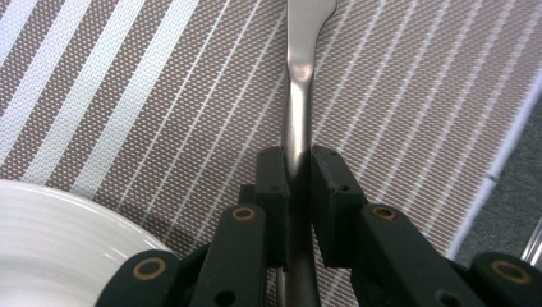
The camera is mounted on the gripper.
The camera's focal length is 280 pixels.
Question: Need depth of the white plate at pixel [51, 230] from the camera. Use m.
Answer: 0.092

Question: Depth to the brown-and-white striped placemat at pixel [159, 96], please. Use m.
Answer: 0.125

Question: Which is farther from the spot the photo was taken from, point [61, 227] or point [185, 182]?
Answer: point [185, 182]

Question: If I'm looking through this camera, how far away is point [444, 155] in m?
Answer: 0.125

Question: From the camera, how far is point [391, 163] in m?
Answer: 0.125

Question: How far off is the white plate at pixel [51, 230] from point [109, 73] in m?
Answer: 0.070

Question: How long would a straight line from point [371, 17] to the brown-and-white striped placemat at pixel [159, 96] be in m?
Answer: 0.103

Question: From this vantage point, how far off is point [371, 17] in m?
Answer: 0.126

